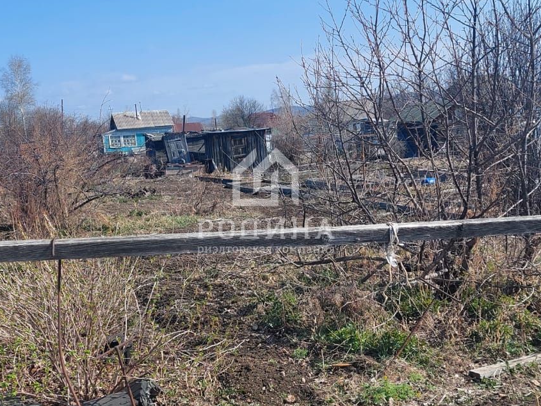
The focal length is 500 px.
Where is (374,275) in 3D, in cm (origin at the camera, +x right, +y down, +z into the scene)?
(102, 71, 486)

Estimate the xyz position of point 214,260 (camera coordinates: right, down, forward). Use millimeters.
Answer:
(-705, 725, 6189)

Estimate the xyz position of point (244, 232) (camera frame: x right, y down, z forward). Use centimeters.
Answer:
(-16, 18, 304)

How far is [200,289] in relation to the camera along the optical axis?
5.38 m

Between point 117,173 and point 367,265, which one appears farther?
point 117,173

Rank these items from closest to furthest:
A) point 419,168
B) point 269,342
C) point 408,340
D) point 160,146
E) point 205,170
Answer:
point 408,340
point 269,342
point 419,168
point 205,170
point 160,146

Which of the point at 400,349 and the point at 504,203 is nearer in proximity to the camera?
the point at 400,349

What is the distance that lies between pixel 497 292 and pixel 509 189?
1200mm

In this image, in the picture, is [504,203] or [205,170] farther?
[205,170]

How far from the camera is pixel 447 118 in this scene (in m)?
4.57

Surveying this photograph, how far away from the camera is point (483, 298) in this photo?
13.8ft

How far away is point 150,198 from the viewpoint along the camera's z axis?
14.4m

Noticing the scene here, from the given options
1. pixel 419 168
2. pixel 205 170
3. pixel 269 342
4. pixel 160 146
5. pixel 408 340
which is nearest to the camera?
pixel 408 340

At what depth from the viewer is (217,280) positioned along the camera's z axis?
5601 millimetres

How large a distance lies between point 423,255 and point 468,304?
25.2 inches

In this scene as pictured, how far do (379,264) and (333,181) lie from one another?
141 cm

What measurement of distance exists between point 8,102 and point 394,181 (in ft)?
104

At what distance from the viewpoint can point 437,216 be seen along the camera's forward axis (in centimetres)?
473

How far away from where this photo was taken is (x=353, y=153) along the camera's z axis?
18.2ft

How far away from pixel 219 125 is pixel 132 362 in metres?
64.6

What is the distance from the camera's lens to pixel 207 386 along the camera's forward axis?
3152 mm

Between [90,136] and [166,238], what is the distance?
7945mm

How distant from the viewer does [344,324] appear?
4027mm
